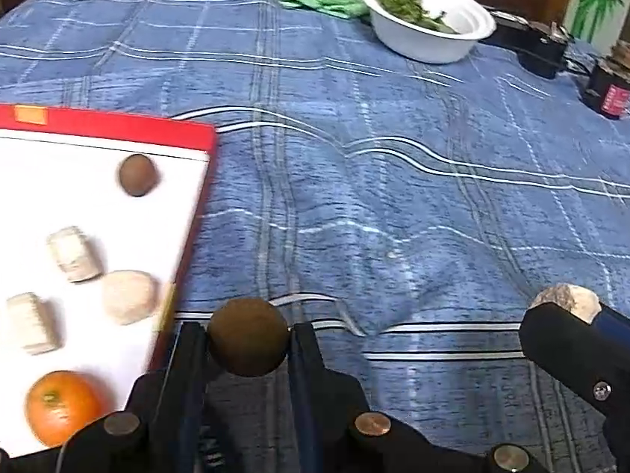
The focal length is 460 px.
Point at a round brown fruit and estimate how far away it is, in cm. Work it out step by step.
Location: (248, 336)
Endpoints: (247, 297), (247, 377)
Size in pixels = 377 - 297 = 80 px
Actual size ~ 2.1 cm
Distance from the camera = focal length * actual size / size in pixels = 460 * 2.1 / 80 = 12.1 cm
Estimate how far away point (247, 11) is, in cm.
47.4
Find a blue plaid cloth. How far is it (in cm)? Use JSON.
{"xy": [439, 175], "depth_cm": 27.9}
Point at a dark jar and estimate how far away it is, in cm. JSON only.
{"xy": [610, 86], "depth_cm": 36.2}
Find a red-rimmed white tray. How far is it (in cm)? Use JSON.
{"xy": [58, 121], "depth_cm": 27.4}
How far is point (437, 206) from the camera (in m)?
0.255
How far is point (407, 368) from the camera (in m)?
0.185
